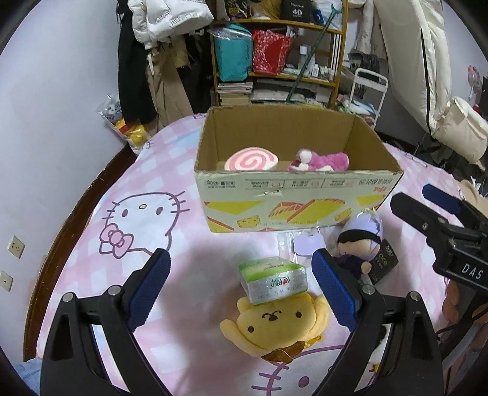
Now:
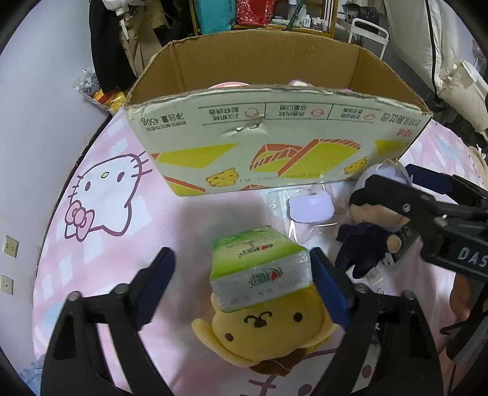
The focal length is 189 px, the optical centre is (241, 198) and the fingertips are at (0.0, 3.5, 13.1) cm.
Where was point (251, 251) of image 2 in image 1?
[271, 267]
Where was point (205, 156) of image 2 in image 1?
[240, 207]
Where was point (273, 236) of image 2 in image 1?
[283, 261]
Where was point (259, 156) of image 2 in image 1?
[276, 209]
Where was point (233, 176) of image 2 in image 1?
[256, 221]
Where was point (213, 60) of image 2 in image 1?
[241, 126]
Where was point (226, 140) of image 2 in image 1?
[256, 198]
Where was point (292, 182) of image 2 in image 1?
[296, 226]
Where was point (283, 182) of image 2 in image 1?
[290, 226]
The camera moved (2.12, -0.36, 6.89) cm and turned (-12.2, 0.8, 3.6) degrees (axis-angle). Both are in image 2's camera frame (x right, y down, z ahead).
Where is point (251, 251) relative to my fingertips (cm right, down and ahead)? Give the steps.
Same point in image 1: (271, 267)
Lens distortion: too large to triangulate
Estimated depth ~ 10.0 cm
Right of the camera = (x - centre x) * depth / focal length = (251 - 241) * 10.0 / 189 = 0.5 cm
Down from the camera = (y - centre y) * depth / focal length = (251 - 198) * 10.0 / 189 = 2.8 cm
Offset = (right, down, depth) - fingertips = (0.5, 2.8, 10.0) - (0.0, 3.5, 13.1) = (0.5, -0.7, -3.1) cm
If I closed now, would that point be between the fingertips? maybe
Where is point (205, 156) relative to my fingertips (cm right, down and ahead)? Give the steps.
Same point in image 1: (240, 207)
Lens distortion: small
Without the rotation = (240, 207) rotated by (12.2, -0.8, -3.6) degrees = (237, 167)
Shift in x = 237 - 205 = 32 px
Pixels from centre = 237 - 241 = -4 px
Depth = (focal length * move right - pixels from centre * move ahead) / shift = (189 * 2.12 - (-4) * 6.89) / 32 = (400.68 - (-27.56)) / 32 = 428.24 / 32 = 13.4 cm
Right of the camera = (x - centre x) * depth / focal length = (205 - 241) * 13.4 / 189 = -2.6 cm
Down from the camera = (y - centre y) * depth / focal length = (156 - 198) * 13.4 / 189 = -3.0 cm
Offset = (right, down, depth) - fingertips = (-2.6, -3.0, 13.4) - (0.0, 3.5, 13.1) = (-2.6, -6.5, 0.3) cm
If I closed now, would that point be between the fingertips? no
